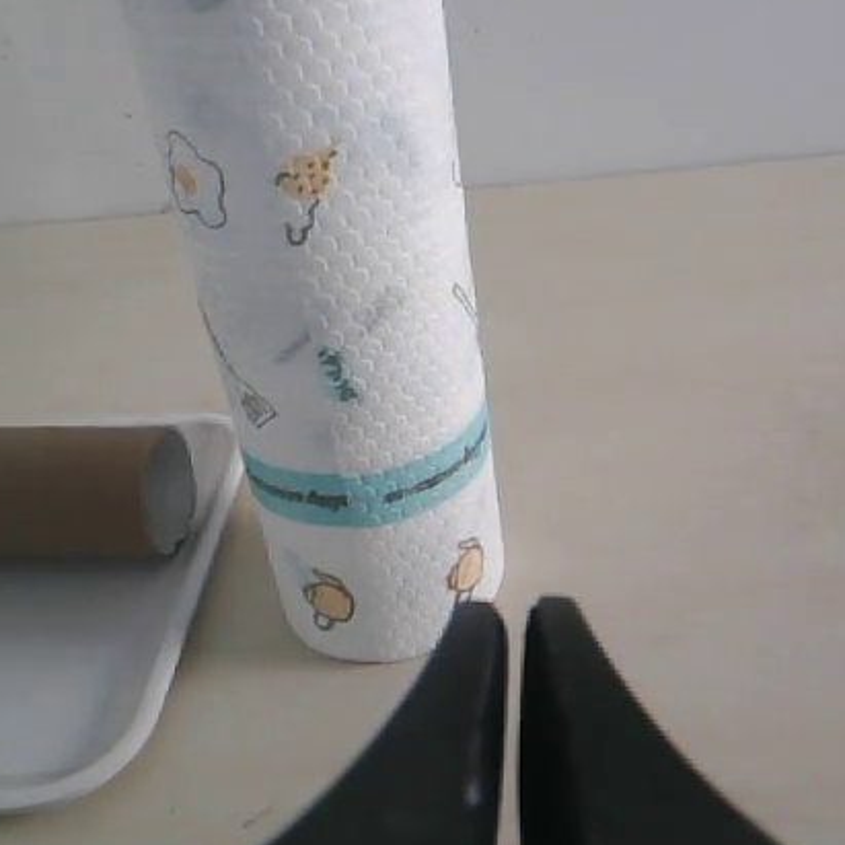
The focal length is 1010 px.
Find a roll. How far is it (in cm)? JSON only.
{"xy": [290, 64], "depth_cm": 23.6}
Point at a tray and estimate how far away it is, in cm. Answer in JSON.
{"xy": [17, 679], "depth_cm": 35.4}
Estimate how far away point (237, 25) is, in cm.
23.1
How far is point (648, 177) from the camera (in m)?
0.67
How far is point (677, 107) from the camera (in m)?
0.65
